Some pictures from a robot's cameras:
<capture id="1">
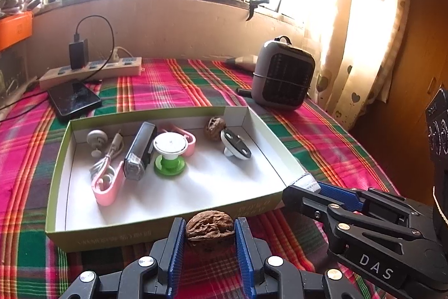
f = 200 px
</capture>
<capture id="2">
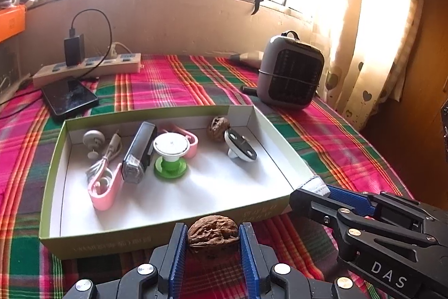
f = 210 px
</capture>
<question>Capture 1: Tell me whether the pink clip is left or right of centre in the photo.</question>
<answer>Left</answer>
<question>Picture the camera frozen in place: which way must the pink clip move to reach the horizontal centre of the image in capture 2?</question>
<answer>Right</answer>
